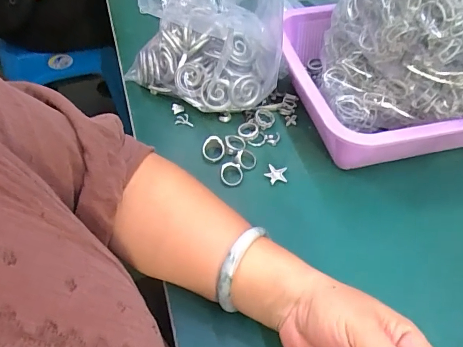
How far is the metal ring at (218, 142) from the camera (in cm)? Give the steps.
Opposite edges: (213, 135), (213, 162)
True span ≈ 3.0 cm
Span in the image = 162 - 135 = 27 px
Focal length ≈ 390 px
Distance from the camera = focal length * true span / span in the image = 390 * 3.0 / 27 = 43.3 cm
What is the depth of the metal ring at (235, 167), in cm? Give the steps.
Opposite edges: (231, 161), (231, 186)
True span ≈ 2.6 cm
Span in the image = 186 - 161 = 25 px
Distance from the camera = focal length * true span / span in the image = 390 * 2.6 / 25 = 40.6 cm
